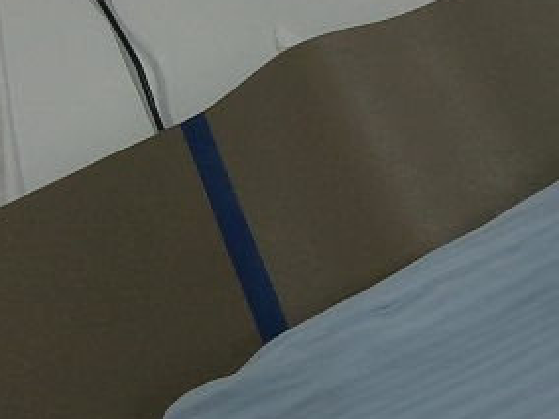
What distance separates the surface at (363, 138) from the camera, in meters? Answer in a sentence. The surface at (363, 138) has a depth from the camera of 0.326 m.
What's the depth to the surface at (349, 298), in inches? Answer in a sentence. The surface at (349, 298) has a depth from the camera of 11.5 in.
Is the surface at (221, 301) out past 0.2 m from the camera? yes
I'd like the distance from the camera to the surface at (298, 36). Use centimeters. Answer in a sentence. The camera is separated from the surface at (298, 36) by 49.5 cm.
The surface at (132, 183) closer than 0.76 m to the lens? yes
